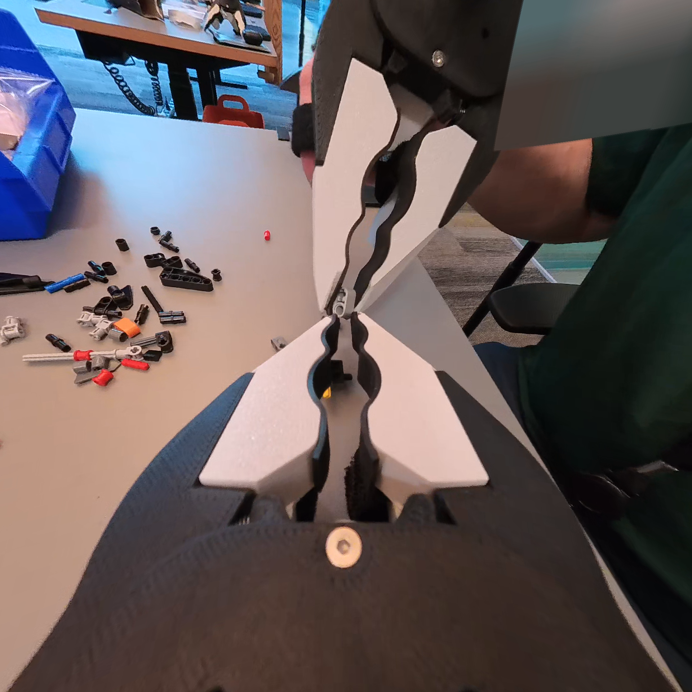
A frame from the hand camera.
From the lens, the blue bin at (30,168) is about 21.0 cm away.
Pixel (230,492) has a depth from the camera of 6.2 cm.
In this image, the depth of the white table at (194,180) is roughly 33.6 cm.
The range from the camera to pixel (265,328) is 22.6 cm.
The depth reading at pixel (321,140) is 11.9 cm.
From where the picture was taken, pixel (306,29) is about 388.5 cm away.
